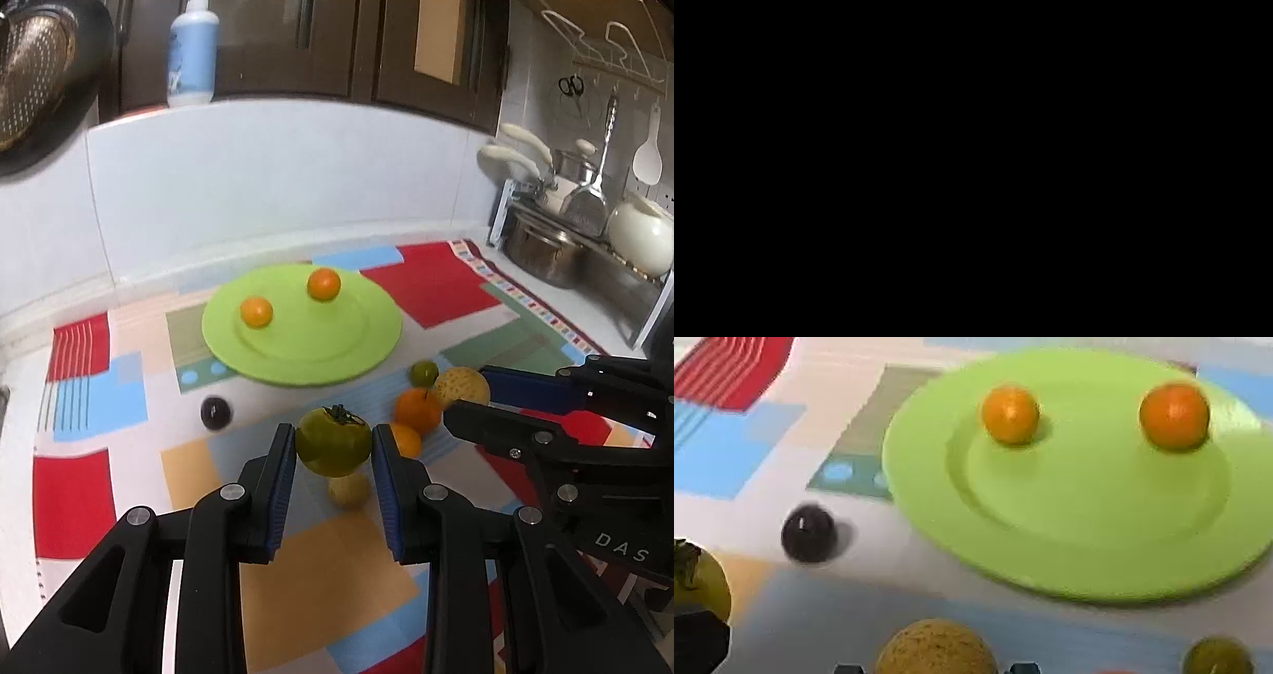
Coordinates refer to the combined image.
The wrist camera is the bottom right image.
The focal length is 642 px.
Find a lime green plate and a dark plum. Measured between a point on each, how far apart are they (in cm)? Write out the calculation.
Lime green plate: at (1082, 526), depth ≈ 30.4 cm
Dark plum: at (807, 531), depth ≈ 28.8 cm
Gap across the image ≈ 12.9 cm
Depth gap = 30.4 − 28.8 = 1.6 cm
Straight-line distance = √(gap across the image² + depth gap²) = √(12.9² + 1.6²) = 13.0 cm
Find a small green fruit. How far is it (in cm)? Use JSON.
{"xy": [1216, 672], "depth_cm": 21.5}
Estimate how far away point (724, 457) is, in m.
0.371
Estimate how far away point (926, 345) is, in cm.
43.5
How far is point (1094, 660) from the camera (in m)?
0.248
